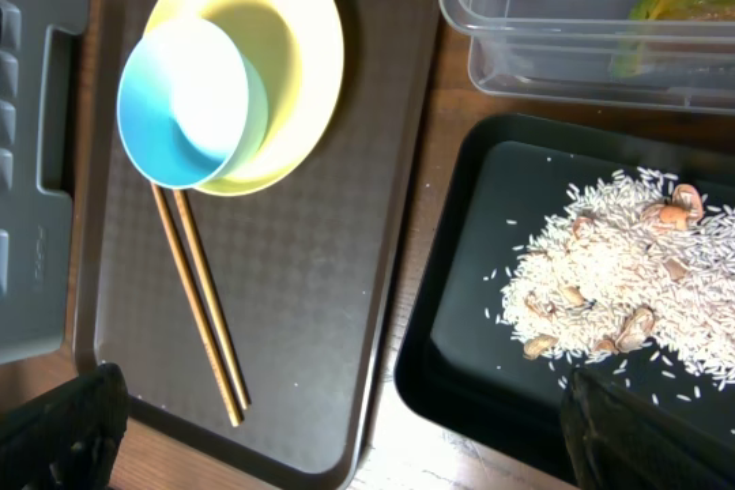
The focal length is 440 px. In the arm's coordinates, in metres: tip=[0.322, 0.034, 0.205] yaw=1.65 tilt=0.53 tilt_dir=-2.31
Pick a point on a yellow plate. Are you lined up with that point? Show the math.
Yellow plate: pixel (283, 31)
Where the gripper would land: (461, 281)
Offset right in the picture ≈ -0.130 m
Offset up in the picture ≈ 0.180 m
Picture right, in the arm's axes = (cos(yaw), sin(yaw)) = (cos(1.65), sin(1.65)) = (-0.079, 0.997)
Picture up, in the arm's axes = (-sin(yaw), cos(yaw)) = (-0.997, -0.079)
Move = offset right × picture right + offset up × picture up = -0.130 × (-0.079, 0.997) + 0.180 × (-0.997, -0.079) = (-0.169, -0.144) m
Target = tip + move = (0.322, 0.034) + (-0.169, -0.144) = (0.153, -0.110) m
Length of the move = √((-0.169)² + (-0.144)²) = 0.222 m
Lined up (within 0.02 m)? 0.222 ≥ 0.02, so no
